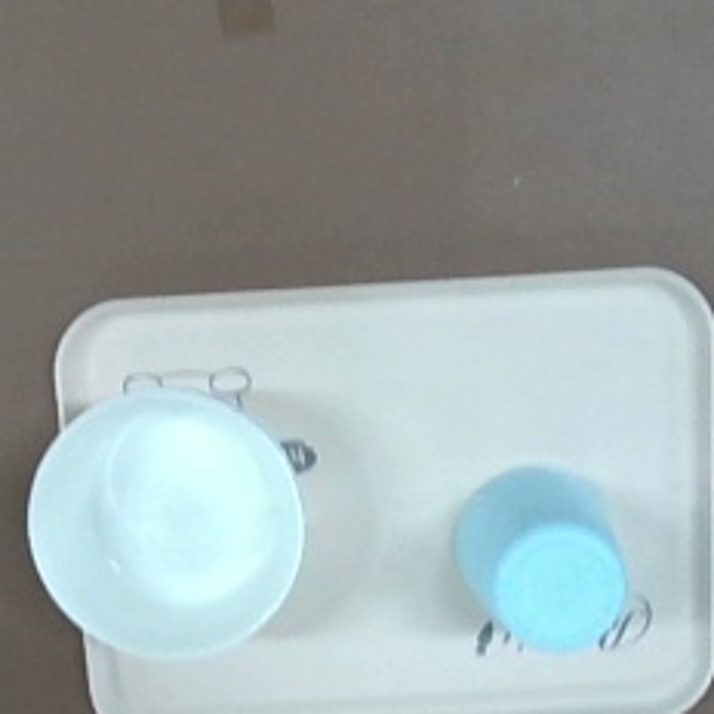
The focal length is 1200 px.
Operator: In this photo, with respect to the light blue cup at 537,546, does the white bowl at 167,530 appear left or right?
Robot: Left
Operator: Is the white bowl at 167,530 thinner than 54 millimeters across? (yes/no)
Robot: No
